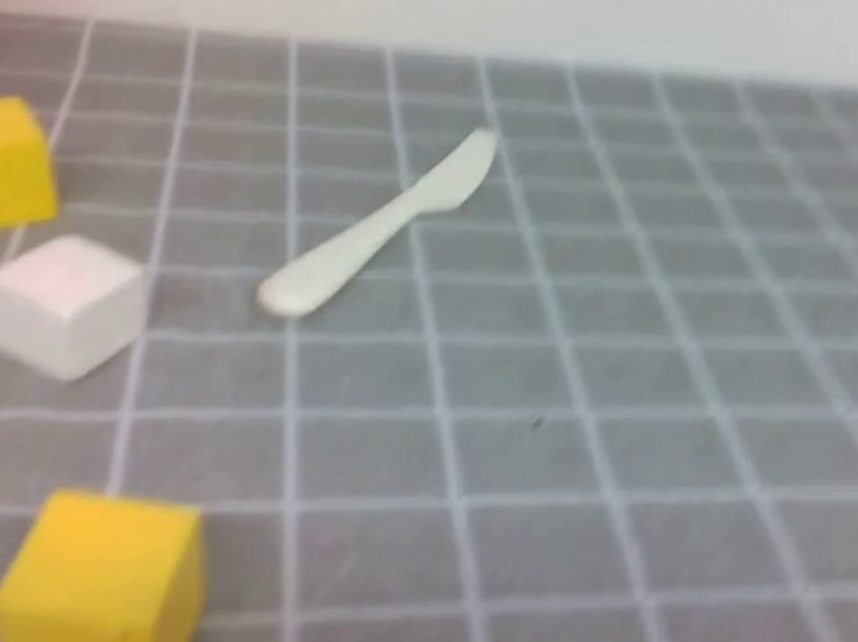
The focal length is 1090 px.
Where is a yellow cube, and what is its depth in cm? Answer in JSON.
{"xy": [13, 182], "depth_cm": 38.2}
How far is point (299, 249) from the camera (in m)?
0.41
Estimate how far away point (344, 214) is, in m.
0.43
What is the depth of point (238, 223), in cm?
41.7
